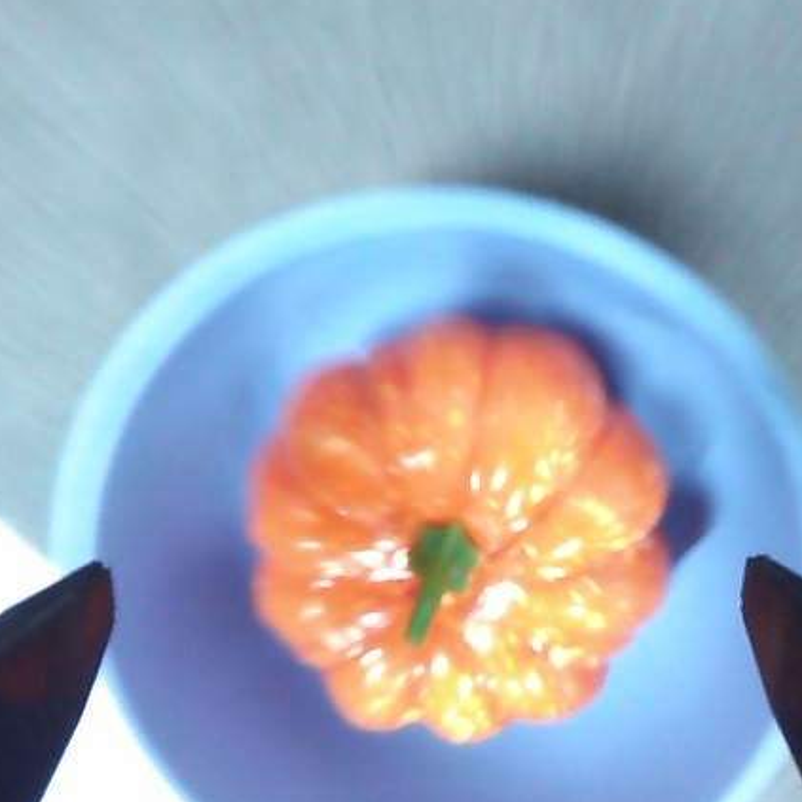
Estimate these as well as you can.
Check whether the blue bowl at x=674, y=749 lies right of the TCP. Yes or no? -> Yes
What forward advance puts the fingertips level with the blue bowl, in cm? -> Around 3.0 cm
How far does the arm still need to advance before the fingertips are even with the orange pumpkin, in cm? -> Around 2.7 cm
Work out how far left or right the orange pumpkin is from the claw. Measure in cm. -> Right 0.5 cm
